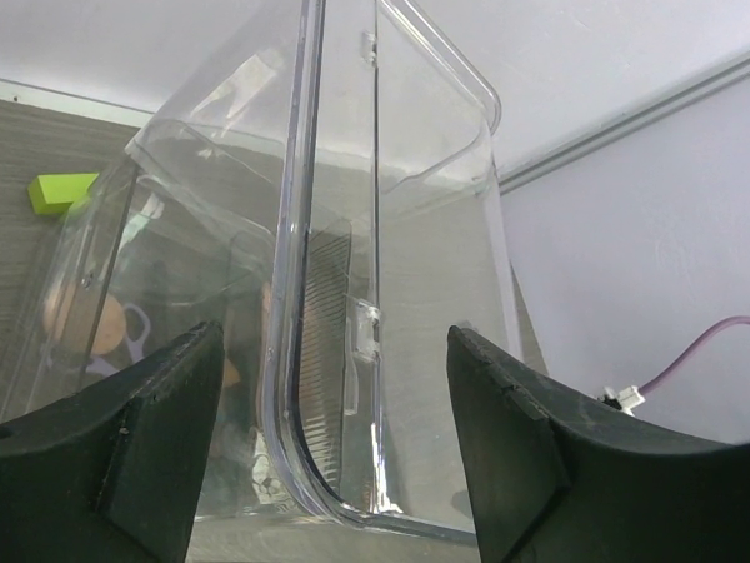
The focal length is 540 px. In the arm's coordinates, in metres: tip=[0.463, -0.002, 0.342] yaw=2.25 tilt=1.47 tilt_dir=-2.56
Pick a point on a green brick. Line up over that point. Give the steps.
Green brick: at (63, 190)
Where the gripper would land: (302, 345)
Offset right in the image: about -0.029 m
Offset up in the image: about 0.214 m
Image right, in the arm's axes = (cos(yaw), sin(yaw)) = (cos(2.25), sin(2.25)) = (-0.628, 0.778)
Image up, in the arm's axes = (-sin(yaw), cos(yaw)) = (-0.778, -0.628)
Move = offset right * image right + offset up * image up = -0.029 * (-0.628, 0.778) + 0.214 * (-0.778, -0.628) = (-0.148, -0.157) m
Target = tip + move = (0.463, -0.002) + (-0.148, -0.157) = (0.315, -0.159) m
Distance to move = sqrt((-0.148)^2 + (-0.157)^2) = 0.216 m
Lined up before moving (within 0.02 m)? 0.216 >= 0.02, so no
